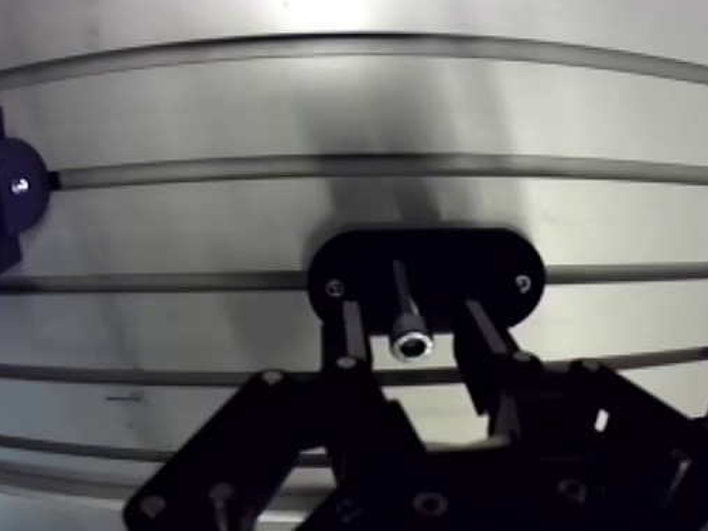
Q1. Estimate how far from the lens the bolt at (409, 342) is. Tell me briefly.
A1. The bolt at (409, 342) sits 190mm from the camera.

